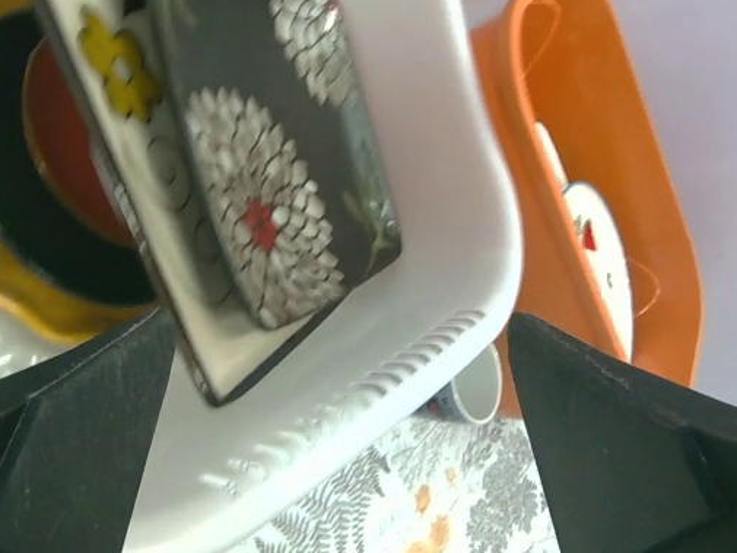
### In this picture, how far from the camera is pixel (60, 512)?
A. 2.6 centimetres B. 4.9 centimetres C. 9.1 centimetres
C.

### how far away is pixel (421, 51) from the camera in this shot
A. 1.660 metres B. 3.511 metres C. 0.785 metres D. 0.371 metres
D.

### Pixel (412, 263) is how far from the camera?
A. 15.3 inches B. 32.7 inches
A.

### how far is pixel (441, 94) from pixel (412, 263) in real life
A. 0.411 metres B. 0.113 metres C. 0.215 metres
B.

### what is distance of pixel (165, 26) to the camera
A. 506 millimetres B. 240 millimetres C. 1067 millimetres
B.

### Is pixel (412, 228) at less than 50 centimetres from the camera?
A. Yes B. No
A.

